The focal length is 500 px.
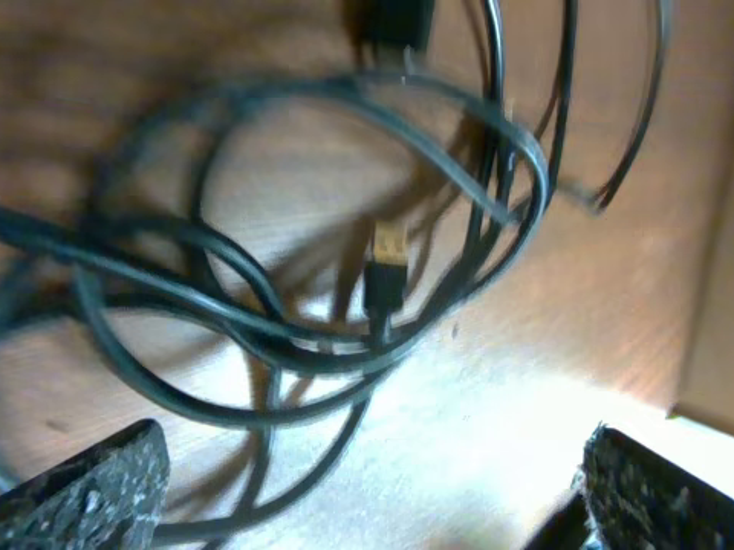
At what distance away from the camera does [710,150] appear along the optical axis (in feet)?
1.777

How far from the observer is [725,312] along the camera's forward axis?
2.284 ft

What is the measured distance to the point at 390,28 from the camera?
0.532ft

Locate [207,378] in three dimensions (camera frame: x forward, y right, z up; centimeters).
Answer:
(15.2, -4.8, -3.1)

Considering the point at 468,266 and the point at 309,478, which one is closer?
the point at 309,478

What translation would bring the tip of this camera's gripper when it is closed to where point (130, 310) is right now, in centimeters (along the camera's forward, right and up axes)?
(3.7, -6.5, 2.5)

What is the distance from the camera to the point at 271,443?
0.576ft

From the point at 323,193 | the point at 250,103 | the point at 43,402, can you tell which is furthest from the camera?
the point at 323,193

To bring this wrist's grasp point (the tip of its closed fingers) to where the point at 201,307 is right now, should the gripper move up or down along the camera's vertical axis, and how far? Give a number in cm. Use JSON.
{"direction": "up", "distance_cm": 2.5}

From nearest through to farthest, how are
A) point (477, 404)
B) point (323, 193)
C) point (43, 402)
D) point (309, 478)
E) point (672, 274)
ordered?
point (43, 402) → point (323, 193) → point (309, 478) → point (477, 404) → point (672, 274)

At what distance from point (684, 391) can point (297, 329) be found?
0.803 metres

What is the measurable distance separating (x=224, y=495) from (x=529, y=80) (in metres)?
0.228

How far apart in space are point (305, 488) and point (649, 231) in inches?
15.48

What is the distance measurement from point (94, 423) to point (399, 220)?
0.123 m

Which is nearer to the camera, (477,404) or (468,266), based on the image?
(468,266)

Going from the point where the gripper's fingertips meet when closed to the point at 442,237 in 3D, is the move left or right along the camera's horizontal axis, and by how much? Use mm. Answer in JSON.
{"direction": "right", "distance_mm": 31}

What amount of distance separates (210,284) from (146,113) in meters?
0.048

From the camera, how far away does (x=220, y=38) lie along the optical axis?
0.133 metres

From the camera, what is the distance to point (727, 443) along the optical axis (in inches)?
27.81

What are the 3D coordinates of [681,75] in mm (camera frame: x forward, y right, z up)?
(414, 272, 173)

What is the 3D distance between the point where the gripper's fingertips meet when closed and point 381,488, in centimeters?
14.7

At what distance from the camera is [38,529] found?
0.062 m

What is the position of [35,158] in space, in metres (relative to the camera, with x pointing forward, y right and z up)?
(0.111, -0.072, 0.026)

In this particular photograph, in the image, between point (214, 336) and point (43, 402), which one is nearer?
point (43, 402)

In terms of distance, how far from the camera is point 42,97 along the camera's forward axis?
109 mm

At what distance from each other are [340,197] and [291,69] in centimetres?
4.4

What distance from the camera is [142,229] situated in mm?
128
